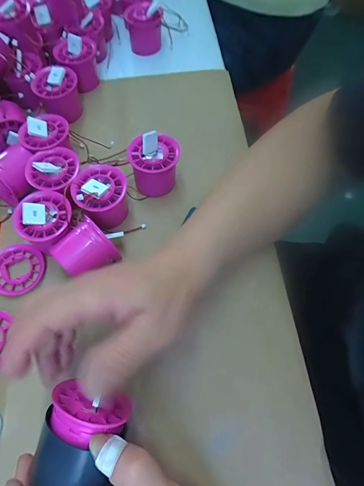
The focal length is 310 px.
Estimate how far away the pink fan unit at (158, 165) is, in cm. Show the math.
Opposite edges: (158, 133), (158, 197)
Real size ≈ 7.1 cm
Size in pixels = 197 - 133 = 64 px
Depth = focal length · real size / size in pixels = 310 · 7.1 / 64 = 34.4 cm
